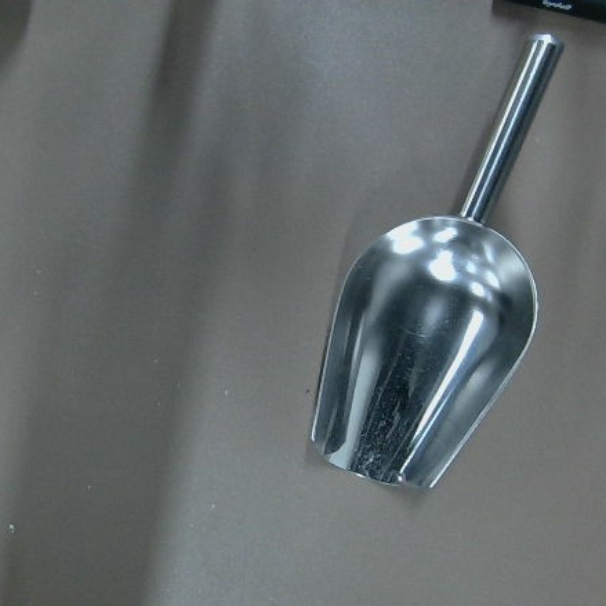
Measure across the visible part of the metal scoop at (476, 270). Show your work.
Real span ≈ 7.8 cm
Endpoints: (404, 224), (536, 309)
Apparent span = √((536 - 404)² + (309 - 224)²) = 157 px
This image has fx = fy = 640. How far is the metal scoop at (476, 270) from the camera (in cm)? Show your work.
Distance from the camera = focal length · real span / apparent span = 640 · 7.8 / 157 = 31.8 cm
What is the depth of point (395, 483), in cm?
34.5
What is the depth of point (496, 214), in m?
0.360
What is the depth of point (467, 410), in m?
0.332
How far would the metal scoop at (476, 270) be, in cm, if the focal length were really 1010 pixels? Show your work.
Distance from the camera = focal length · real span / apparent span = 1010 · 7.8 / 157 = 50.2 cm
